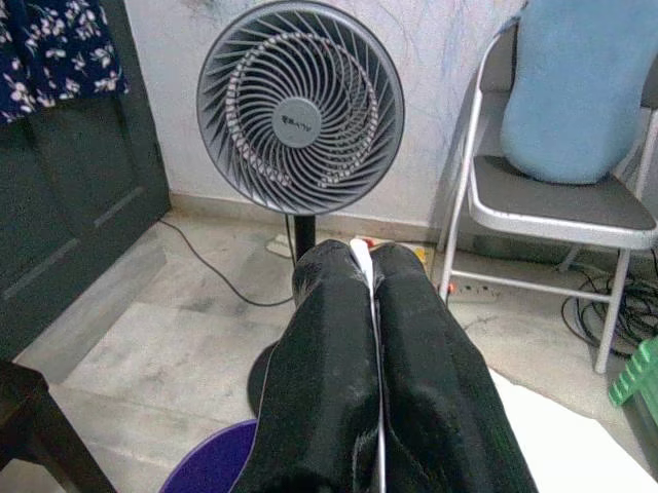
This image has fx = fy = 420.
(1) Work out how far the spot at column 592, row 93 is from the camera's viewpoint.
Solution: 877 millimetres
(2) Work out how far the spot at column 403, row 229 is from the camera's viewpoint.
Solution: 1335 millimetres
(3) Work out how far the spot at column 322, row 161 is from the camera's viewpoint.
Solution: 523 millimetres
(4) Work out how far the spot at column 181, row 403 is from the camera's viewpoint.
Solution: 905 millimetres
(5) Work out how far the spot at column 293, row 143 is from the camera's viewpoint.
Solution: 506 millimetres
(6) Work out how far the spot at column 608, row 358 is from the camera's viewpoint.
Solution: 983 millimetres
